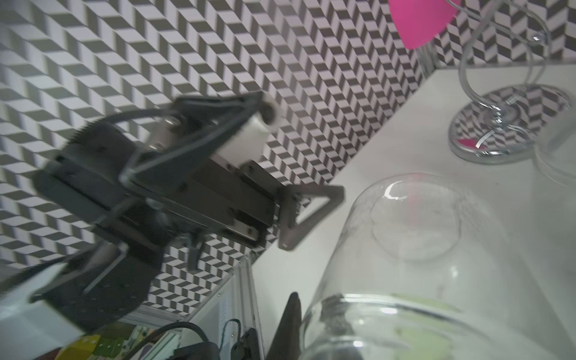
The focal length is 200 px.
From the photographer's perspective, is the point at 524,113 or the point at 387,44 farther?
the point at 387,44

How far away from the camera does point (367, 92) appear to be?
53.5 centimetres

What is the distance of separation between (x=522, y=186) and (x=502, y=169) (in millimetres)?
34

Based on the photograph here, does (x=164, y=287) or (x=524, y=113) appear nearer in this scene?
(x=524, y=113)

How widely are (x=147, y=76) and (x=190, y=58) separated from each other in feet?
0.265

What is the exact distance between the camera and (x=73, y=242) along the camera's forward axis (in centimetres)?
42.2

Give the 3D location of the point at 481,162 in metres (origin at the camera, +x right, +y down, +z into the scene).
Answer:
(0.290, -0.036, 0.320)

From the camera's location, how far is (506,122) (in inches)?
12.46

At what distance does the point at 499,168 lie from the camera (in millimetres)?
299

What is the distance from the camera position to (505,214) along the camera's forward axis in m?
0.265

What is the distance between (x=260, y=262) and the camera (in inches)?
20.63

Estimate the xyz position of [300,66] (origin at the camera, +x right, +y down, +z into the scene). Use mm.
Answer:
(4, -246, 444)

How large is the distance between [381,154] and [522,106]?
238mm

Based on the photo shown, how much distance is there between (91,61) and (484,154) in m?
0.645

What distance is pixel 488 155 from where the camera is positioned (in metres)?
0.312

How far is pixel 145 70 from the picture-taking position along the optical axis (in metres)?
0.352

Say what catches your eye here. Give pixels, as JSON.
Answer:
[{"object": "empty jar", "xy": [436, 249]}]

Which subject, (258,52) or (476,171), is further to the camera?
(258,52)
